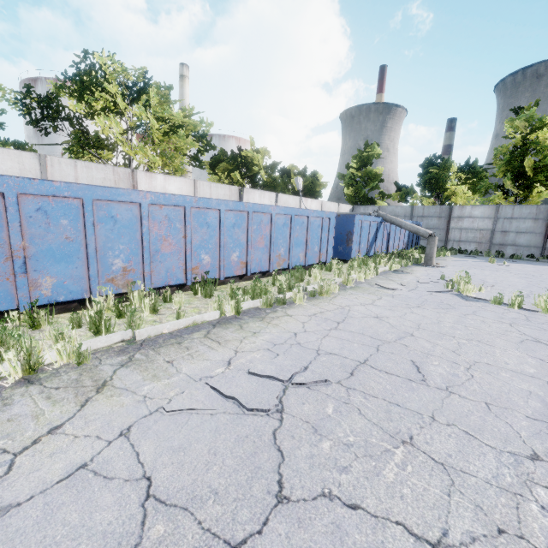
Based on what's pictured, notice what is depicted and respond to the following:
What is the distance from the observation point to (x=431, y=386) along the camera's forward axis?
10.6 feet

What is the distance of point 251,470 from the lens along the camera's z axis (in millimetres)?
2033

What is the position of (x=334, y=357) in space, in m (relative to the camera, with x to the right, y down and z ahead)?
(0.84, 1.16, 3.82)

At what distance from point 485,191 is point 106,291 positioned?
29.1 metres

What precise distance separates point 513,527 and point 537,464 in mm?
773

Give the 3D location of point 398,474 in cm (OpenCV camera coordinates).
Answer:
(93, 150, 205)

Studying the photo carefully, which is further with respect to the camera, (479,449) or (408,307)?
(408,307)

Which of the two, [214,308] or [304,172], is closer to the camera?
[214,308]

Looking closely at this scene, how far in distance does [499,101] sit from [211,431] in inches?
4498

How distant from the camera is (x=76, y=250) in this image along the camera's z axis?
487 cm

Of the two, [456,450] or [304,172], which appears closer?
[456,450]

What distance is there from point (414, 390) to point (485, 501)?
1268 mm

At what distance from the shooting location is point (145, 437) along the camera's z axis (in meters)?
2.29

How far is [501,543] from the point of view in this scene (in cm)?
163

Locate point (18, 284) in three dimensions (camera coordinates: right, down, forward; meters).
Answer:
(-4.04, 0.17, 4.33)

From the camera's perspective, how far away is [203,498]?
181 centimetres

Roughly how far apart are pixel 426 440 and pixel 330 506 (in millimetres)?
1136

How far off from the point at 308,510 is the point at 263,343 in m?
2.45

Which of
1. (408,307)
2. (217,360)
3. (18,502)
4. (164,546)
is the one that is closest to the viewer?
(164,546)

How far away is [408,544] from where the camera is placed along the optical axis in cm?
161

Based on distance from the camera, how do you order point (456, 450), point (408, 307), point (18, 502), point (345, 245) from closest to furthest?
point (18, 502) < point (456, 450) < point (408, 307) < point (345, 245)

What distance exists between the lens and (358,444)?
2316mm

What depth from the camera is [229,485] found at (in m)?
1.91
